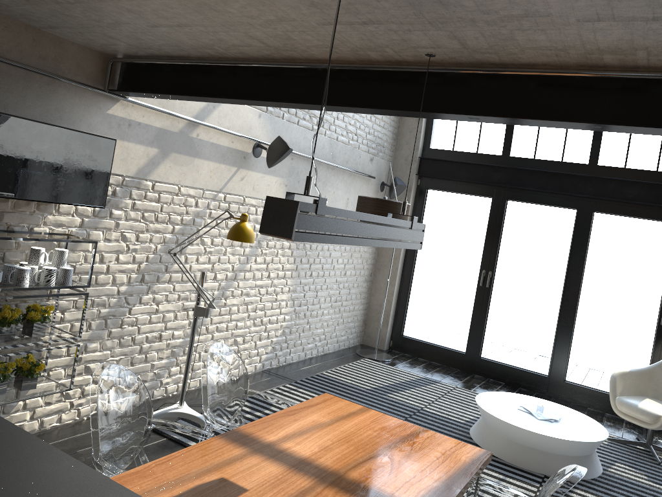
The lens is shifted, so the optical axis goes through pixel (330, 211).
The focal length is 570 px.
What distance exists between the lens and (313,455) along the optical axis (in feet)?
7.67

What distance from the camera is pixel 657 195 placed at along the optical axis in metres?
6.35

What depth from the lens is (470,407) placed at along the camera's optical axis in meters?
5.78

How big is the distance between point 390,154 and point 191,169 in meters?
3.74

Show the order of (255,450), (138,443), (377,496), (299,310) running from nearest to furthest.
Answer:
(377,496)
(255,450)
(138,443)
(299,310)

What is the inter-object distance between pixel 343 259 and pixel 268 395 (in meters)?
3.92

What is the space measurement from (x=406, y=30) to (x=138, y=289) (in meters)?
2.94

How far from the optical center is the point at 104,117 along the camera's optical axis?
376 centimetres

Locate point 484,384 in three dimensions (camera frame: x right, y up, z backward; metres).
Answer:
(1.82, -2.06, -6.80)

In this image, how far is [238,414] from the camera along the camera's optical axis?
121 inches

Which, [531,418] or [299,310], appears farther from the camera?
[299,310]

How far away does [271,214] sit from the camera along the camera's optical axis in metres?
1.70

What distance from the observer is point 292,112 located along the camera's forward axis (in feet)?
18.4

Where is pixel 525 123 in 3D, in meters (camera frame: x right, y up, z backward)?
(0.86, 0.39, -2.52)

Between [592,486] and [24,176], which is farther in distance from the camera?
[592,486]

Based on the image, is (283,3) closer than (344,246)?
Yes

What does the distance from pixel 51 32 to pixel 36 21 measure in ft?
0.67

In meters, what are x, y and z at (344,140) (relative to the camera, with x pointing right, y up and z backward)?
(0.16, 0.81, -6.58)

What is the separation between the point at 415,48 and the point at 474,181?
5.07 m

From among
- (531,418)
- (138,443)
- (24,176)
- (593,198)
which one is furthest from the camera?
(593,198)

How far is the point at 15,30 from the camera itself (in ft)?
10.4

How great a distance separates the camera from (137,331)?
429cm

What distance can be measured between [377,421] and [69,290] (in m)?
2.19
